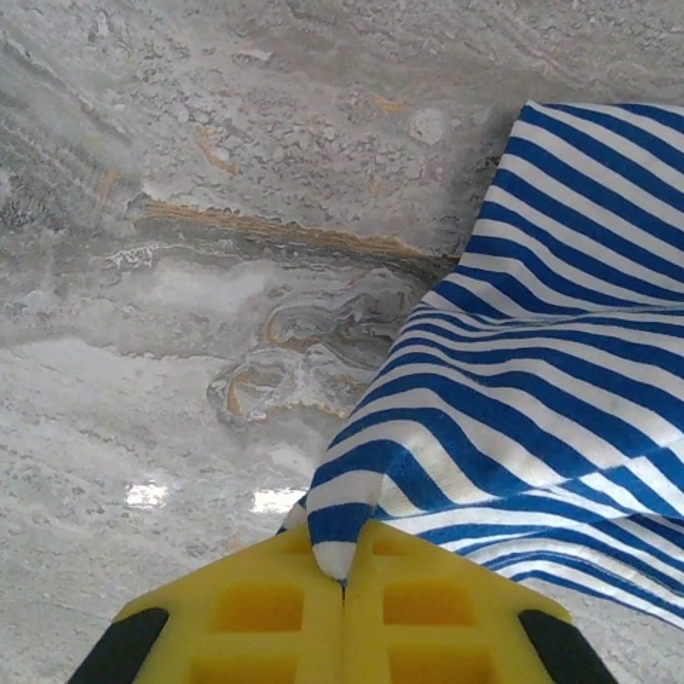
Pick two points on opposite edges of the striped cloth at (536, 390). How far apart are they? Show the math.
Physical size ≈ 14.8 cm
Edge pixels: (534, 577), (540, 105)
Apparent size = √((540 - 534)² + (577 - 105)²) = 472 px
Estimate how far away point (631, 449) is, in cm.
10.4
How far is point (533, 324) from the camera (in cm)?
13.8
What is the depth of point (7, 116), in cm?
15.4
